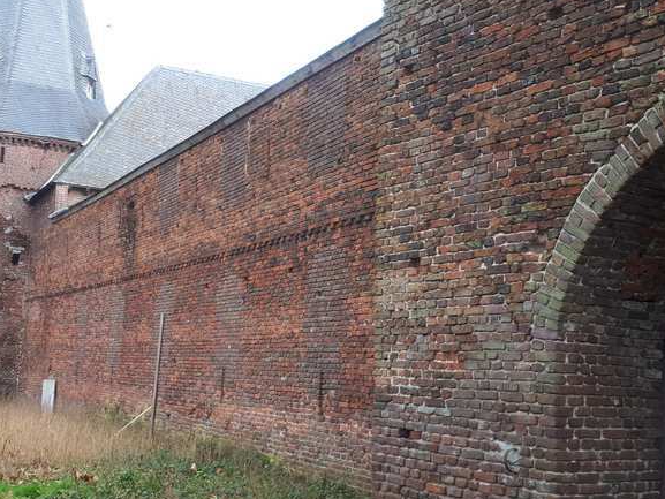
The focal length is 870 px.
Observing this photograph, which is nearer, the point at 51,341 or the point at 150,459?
the point at 150,459

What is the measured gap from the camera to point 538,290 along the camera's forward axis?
19.3 ft

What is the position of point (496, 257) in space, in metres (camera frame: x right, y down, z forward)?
(1.17, 0.06, 6.24)

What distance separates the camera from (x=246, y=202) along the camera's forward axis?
44.2ft

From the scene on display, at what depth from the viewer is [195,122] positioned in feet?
95.1

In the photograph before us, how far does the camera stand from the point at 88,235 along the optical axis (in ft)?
71.4

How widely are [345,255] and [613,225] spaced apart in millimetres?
5155

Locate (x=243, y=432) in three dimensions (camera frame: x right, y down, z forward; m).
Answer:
(-1.31, 2.71, 12.87)

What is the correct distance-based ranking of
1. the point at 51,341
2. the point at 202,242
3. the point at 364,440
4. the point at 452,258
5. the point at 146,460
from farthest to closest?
the point at 51,341, the point at 202,242, the point at 146,460, the point at 364,440, the point at 452,258

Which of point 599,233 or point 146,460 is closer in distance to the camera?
point 599,233

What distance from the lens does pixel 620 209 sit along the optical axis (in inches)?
220

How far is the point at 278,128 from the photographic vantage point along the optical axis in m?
12.6

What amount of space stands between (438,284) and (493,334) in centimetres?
71

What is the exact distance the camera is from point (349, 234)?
10.5 meters

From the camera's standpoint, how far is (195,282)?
15.2 meters

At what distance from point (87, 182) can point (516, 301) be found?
71.7 feet

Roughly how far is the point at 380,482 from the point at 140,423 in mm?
10259

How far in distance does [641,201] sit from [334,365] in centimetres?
562

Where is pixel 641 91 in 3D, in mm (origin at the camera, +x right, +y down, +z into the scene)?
(1907, -976, 5390)

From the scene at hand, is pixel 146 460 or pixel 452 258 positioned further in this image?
pixel 146 460

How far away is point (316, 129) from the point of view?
11471mm

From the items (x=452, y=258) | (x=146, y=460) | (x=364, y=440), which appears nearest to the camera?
(x=452, y=258)

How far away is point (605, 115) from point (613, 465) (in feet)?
7.61
